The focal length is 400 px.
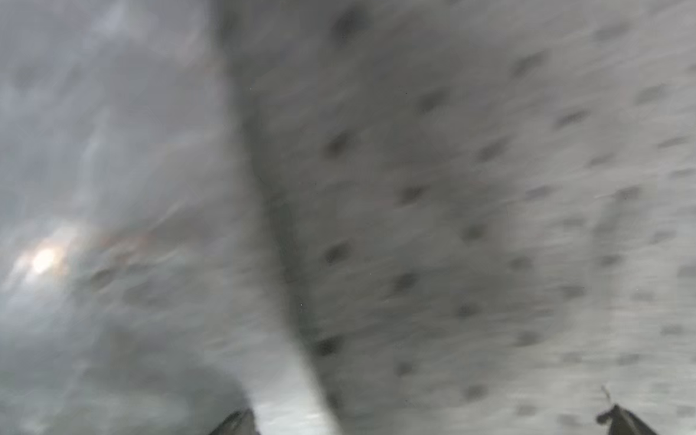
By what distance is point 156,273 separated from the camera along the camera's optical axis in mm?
93

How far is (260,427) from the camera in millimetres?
112

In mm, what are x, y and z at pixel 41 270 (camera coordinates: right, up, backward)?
(-56, -9, -88)

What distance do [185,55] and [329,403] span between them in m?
0.086

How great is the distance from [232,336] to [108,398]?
0.087 ft

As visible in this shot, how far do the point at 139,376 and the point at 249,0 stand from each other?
0.078 metres

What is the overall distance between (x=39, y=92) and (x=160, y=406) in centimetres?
6.6

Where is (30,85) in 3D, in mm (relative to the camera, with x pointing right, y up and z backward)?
(-52, 21, -78)

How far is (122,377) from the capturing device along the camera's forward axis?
0.099m

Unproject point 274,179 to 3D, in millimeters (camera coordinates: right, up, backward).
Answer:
(-15, 8, -91)

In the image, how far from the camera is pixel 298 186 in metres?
0.092

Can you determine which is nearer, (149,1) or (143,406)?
(149,1)

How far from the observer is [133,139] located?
8.4cm

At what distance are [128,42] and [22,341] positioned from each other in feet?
0.190

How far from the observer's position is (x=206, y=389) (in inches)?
4.11

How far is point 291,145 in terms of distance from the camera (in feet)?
0.292

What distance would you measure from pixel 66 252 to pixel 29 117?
0.078ft

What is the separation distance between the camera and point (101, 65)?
0.260 ft

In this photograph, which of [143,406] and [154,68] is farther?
[143,406]

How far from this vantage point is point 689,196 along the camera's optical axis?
0.099m
